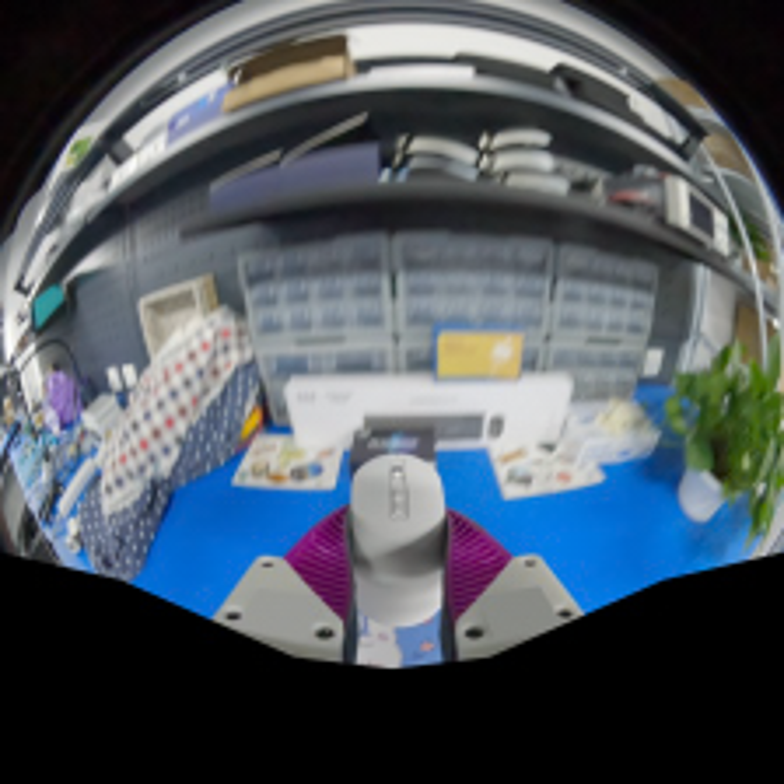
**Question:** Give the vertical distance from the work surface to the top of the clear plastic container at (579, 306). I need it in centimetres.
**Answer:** About 30.2 cm.

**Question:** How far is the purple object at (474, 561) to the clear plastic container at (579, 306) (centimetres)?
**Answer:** About 55.2 cm.

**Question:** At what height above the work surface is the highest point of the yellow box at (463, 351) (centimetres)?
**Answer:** About 21.9 cm.

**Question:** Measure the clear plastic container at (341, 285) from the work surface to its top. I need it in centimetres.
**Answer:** About 36.8 cm.

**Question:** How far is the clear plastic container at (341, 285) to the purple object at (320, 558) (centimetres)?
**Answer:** About 47.7 cm.

